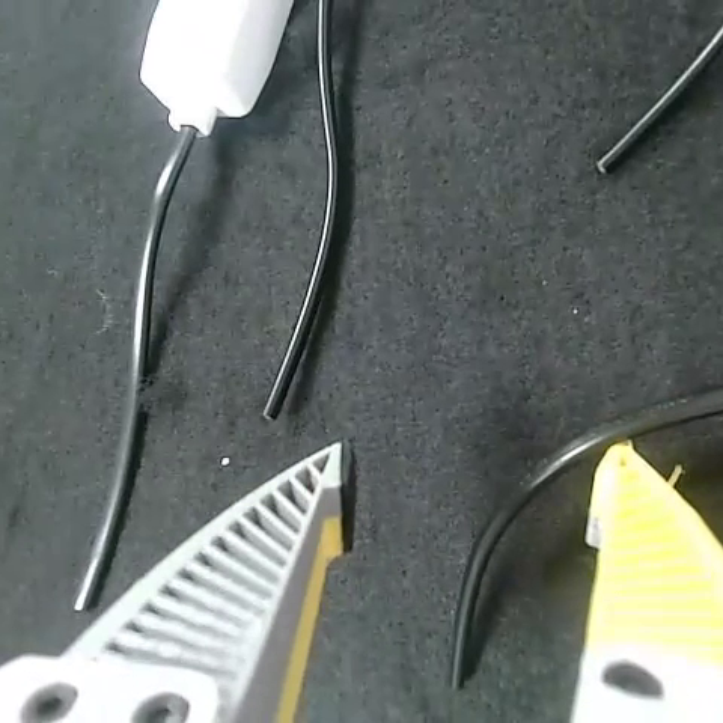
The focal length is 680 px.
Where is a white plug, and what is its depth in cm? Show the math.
Location: (211, 48)
Edge pixels: (145, 46), (269, 72)
Size in pixels = √((269 - 145)² + (72 - 46)²) = 127 px
True size ≈ 3.3 cm
Distance = focal length · true size / size in pixels = 680 · 3.3 / 127 = 17.7 cm
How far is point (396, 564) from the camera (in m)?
0.151
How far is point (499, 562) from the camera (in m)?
0.143
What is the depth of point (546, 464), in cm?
14.3
